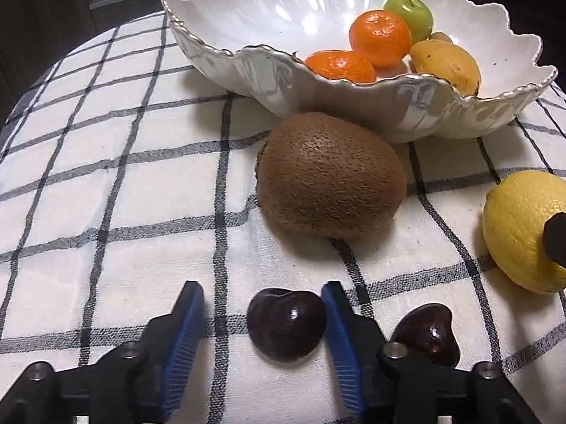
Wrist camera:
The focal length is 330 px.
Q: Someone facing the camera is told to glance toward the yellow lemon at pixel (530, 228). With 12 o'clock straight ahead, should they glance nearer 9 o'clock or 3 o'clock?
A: 9 o'clock
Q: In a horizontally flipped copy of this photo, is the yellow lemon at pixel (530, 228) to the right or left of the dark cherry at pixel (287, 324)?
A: Left
